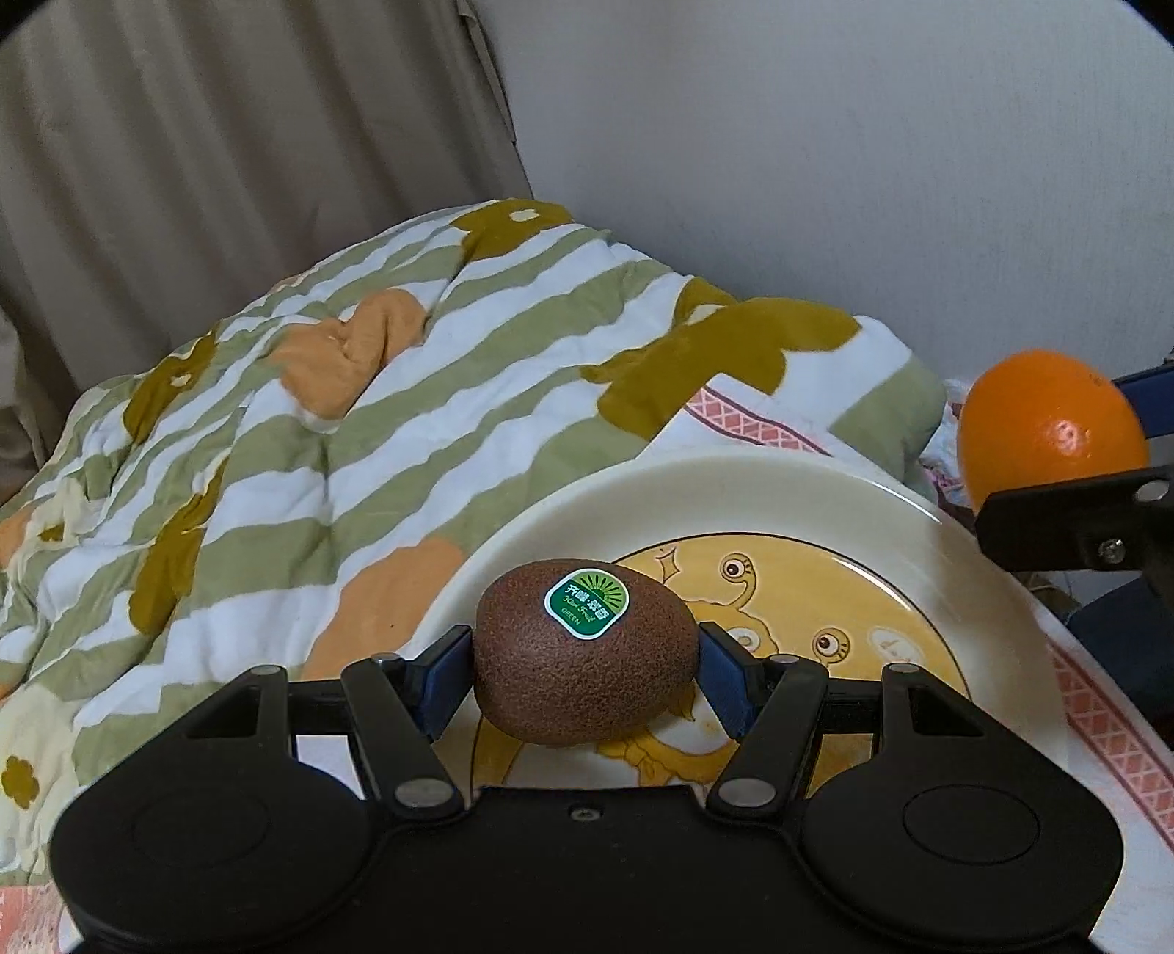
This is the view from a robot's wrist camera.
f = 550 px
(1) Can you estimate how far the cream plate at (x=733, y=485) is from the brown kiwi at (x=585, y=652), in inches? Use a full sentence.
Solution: Taking depth into account, the brown kiwi and the cream plate are 3.5 in apart.
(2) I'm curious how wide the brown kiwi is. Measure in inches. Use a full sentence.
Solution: For the brown kiwi, the width is 2.2 in.
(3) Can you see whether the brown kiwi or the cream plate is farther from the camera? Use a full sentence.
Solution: Of the brown kiwi and the cream plate, the more remote from the camera is the cream plate.
